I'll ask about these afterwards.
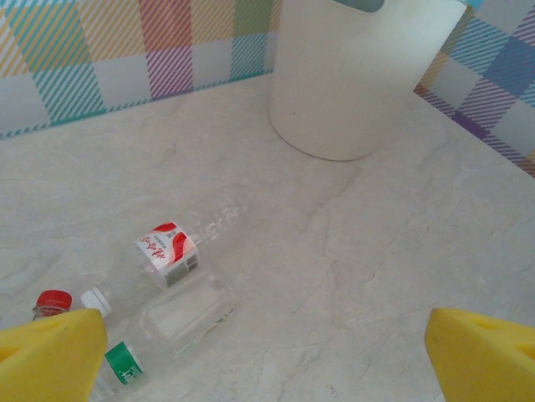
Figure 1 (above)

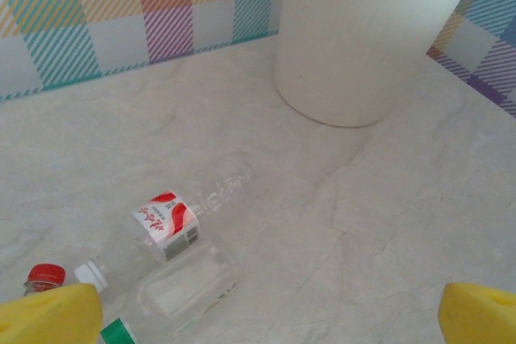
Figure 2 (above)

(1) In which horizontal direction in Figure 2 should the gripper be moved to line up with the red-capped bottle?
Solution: left
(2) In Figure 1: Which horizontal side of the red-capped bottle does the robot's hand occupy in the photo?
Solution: right
